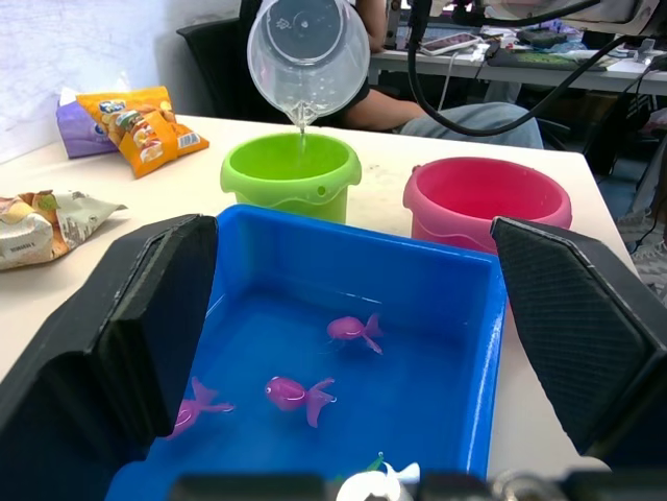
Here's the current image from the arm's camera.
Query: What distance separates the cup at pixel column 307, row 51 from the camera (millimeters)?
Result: 365 millimeters
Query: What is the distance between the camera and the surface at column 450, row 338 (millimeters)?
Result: 284 millimeters
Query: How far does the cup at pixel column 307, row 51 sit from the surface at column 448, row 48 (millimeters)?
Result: 986 millimeters
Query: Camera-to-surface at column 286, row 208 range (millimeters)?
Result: 329 millimeters
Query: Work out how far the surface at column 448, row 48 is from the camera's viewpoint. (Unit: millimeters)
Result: 1185 millimeters
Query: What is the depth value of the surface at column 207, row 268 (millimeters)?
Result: 90 millimeters
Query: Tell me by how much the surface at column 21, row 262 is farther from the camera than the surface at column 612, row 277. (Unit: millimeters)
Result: 318 millimeters
